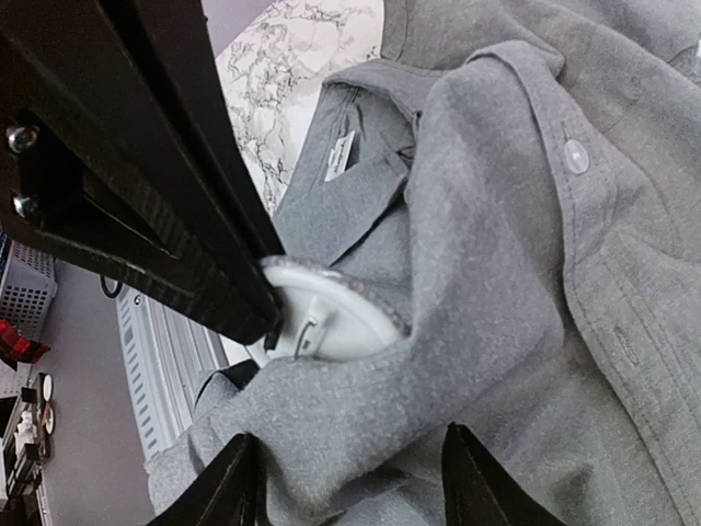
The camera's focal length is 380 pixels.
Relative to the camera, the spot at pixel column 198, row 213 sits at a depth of 2 in.
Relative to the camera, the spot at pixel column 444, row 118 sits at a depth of 4 in.
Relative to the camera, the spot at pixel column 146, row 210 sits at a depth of 2 in.
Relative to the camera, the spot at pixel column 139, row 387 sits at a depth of 12 in.
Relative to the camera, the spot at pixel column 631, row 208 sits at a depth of 4 in.
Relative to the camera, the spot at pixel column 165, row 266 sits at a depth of 3 in.
